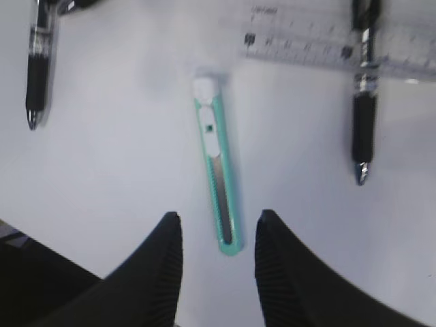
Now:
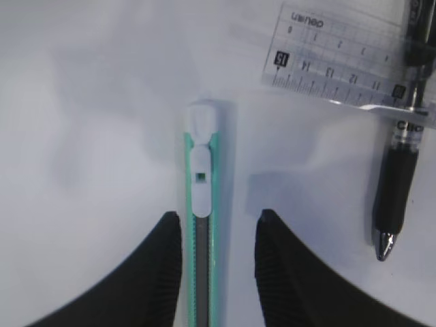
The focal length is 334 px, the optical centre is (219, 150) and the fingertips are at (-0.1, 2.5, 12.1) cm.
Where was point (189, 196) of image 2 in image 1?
[203, 143]
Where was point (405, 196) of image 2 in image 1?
[370, 133]
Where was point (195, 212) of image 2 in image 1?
[209, 154]
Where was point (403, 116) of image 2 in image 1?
[357, 70]
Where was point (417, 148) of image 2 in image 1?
[375, 93]
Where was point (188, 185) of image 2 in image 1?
[201, 135]
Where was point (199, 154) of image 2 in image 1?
[206, 112]
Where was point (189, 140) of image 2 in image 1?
[197, 104]
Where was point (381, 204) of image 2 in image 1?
[352, 141]
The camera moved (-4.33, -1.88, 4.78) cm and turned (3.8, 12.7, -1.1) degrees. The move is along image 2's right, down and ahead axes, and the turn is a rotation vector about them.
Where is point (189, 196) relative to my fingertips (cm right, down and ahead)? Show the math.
Match in image 1: (203, 143)
Lens distortion: small
Corrected for the turn = (203, 143) rotated by (-3.8, -12.7, 1.1) degrees = (127, 164)
Disparity in x = 127 - 189 = -62 px
Pixels from centre = 127 - 219 = -92 px
Depth = (focal length * move right - pixels from centre * move ahead) / disparity = (334 * (-4.33) - (-92) * 4.78) / (-62) = (-1446.22 - (-439.76)) / (-62) = -1006.46 / (-62) = 16.2 cm
Right of the camera = (x - centre x) * depth / focal length = (189 - 219) * 16.2 / 334 = -1.5 cm
Down from the camera = (y - centre y) * depth / focal length = (196 - 150) * 16.2 / 334 = 2.2 cm
Offset = (right, down, depth) - fingertips = (-1.5, 2.2, 16.2) - (-0.1, 2.5, 12.1) = (-1.4, -0.3, 4.1) cm
Between the fingers? no
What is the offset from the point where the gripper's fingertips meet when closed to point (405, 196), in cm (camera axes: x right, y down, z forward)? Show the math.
Match in image 1: (370, 133)
Lens distortion: small
Corrected for the turn = (370, 133) rotated by (-3.8, -12.7, 1.1) degrees = (288, 158)
Disparity in x = 288 - 405 = -117 px
Pixels from centre = 288 - 219 = 69 px
Depth = (focal length * move right - pixels from centre * move ahead) / disparity = (334 * (-4.33) - 69 * 4.78) / (-117) = (-1446.22 - 329.82) / (-117) = -1776.04 / (-117) = 15.2 cm
Right of the camera = (x - centre x) * depth / focal length = (405 - 219) * 15.2 / 334 = 8.5 cm
Down from the camera = (y - centre y) * depth / focal length = (196 - 150) * 15.2 / 334 = 2.1 cm
Offset = (right, down, depth) - fingertips = (8.5, 2.1, 15.2) - (-0.1, 2.5, 12.1) = (8.6, -0.4, 3.1) cm
Between the fingers? no
